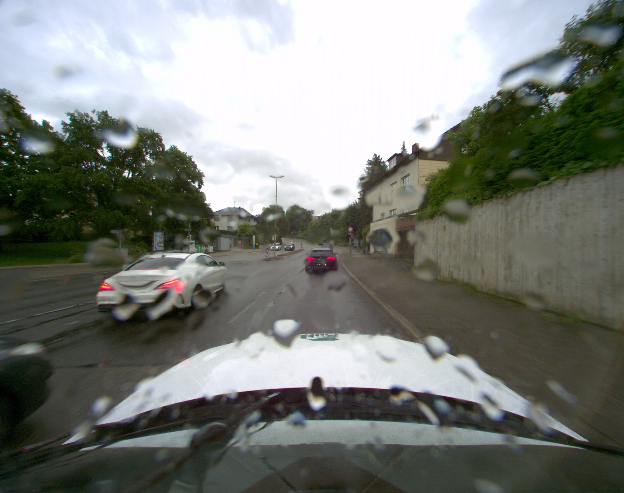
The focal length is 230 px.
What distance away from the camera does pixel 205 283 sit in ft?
19.7

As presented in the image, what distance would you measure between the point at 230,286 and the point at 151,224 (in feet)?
88.4

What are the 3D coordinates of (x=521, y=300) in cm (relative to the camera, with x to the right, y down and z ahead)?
(486, 129, 553)

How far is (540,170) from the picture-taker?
17.8 feet

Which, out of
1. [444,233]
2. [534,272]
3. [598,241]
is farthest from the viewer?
[444,233]

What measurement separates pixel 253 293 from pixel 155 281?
308 centimetres

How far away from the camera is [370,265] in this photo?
16.1m

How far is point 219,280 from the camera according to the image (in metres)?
7.37

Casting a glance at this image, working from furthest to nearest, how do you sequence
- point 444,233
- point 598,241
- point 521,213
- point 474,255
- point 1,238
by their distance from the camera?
point 1,238 → point 444,233 → point 474,255 → point 521,213 → point 598,241

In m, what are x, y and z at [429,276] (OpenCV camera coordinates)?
(4.93, 1.36, 10.18)

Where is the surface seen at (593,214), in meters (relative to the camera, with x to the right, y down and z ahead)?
(4.86, -0.53, 4.10)

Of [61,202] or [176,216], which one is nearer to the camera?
[61,202]

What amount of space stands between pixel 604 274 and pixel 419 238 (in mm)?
7697

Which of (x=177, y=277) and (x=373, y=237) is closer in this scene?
(x=177, y=277)

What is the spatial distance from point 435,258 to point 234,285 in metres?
8.27

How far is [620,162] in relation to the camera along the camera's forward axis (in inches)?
146

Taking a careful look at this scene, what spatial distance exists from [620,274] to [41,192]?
1445 inches

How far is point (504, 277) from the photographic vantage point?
6077 mm

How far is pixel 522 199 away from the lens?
5.55 m

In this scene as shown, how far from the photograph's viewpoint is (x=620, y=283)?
3.71 meters

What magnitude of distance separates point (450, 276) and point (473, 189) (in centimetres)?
310

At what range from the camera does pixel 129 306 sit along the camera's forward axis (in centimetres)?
466

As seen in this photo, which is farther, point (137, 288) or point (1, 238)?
point (1, 238)
